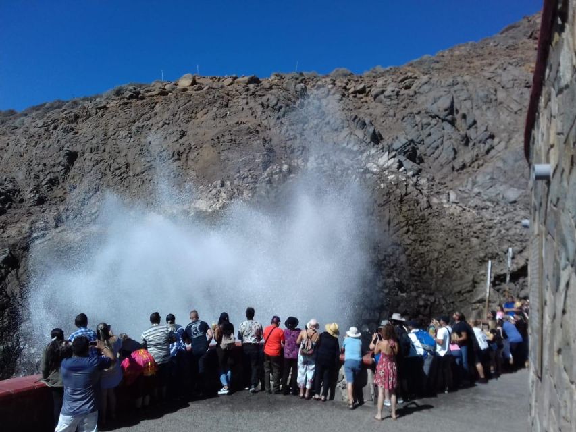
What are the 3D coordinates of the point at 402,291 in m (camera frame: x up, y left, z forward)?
(-3.38, -5.16, 22.89)

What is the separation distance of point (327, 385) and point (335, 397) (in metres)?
0.38

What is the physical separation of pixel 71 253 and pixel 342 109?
2065 cm

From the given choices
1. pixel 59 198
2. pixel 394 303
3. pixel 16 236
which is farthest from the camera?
pixel 59 198

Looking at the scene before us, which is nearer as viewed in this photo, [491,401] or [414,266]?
[491,401]

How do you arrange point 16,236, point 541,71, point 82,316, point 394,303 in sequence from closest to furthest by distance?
point 541,71, point 82,316, point 394,303, point 16,236

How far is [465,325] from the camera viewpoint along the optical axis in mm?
10812

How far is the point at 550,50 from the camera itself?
4.14 metres

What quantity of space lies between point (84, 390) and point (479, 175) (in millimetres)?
27122

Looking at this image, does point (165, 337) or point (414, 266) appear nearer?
point (165, 337)

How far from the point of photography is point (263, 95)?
38.0m

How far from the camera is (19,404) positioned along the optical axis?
650 centimetres

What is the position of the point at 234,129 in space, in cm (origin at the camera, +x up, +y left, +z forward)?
(591, 363, 3469)

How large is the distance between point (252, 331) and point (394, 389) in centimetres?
276

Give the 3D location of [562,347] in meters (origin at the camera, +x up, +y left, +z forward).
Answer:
(-0.96, -2.00, 3.71)

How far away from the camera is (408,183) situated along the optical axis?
28.8 metres

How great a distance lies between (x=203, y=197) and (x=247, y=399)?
21.6 m

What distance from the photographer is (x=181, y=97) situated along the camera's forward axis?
39.5 meters

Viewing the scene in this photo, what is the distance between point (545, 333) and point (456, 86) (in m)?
33.8

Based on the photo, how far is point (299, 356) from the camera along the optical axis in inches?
348

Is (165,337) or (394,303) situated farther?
(394,303)

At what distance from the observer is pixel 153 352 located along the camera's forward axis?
8125 millimetres

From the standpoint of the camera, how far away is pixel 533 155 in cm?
587
